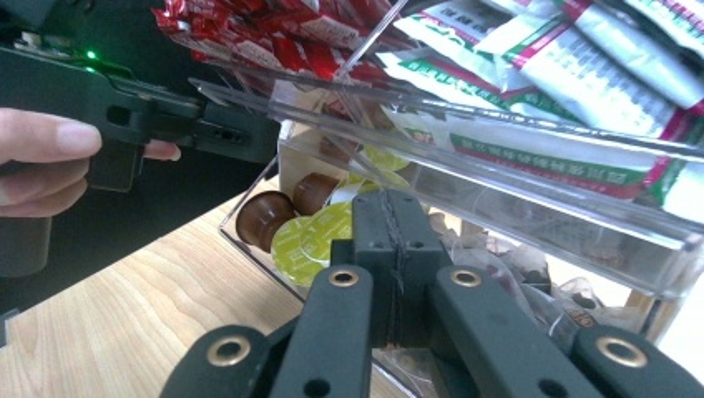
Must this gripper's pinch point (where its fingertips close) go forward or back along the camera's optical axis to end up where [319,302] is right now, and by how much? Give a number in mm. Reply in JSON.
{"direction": "back", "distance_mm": 47}

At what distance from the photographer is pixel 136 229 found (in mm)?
1019

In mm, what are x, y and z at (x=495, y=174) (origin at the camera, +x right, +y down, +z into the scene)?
(52, -8, 129)

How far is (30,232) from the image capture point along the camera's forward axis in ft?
0.595

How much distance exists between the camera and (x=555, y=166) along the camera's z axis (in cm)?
11.1

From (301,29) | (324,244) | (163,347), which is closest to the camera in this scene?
(301,29)

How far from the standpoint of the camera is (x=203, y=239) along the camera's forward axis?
1.336 ft

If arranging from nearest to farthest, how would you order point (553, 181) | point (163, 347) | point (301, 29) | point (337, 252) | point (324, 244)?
point (337, 252), point (553, 181), point (301, 29), point (324, 244), point (163, 347)

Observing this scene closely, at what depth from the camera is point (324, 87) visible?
159mm

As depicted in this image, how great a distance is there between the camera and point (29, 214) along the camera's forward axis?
6.85 inches

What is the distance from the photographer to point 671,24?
108mm

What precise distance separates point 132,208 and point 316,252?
96.7 cm

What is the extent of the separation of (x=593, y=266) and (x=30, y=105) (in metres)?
0.239

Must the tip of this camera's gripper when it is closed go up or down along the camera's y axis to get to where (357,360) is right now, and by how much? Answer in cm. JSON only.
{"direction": "down", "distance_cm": 1.7}

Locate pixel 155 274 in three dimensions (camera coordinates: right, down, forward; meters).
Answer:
(-0.201, 0.078, 0.369)

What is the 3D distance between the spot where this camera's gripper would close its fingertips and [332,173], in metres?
0.203

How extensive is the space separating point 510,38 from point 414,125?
0.044m

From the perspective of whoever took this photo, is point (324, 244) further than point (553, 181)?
Yes

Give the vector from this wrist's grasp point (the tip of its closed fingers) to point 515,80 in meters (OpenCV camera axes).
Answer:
(0.047, -0.047, 0.009)

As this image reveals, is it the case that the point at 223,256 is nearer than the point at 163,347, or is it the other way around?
the point at 163,347

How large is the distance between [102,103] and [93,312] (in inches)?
10.56

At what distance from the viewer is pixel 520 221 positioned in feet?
0.522

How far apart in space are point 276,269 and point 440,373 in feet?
0.626

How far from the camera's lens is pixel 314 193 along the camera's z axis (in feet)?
0.978

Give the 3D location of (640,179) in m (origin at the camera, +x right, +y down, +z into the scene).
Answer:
(0.081, -0.005, 0.100)

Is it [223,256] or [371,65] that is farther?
[223,256]
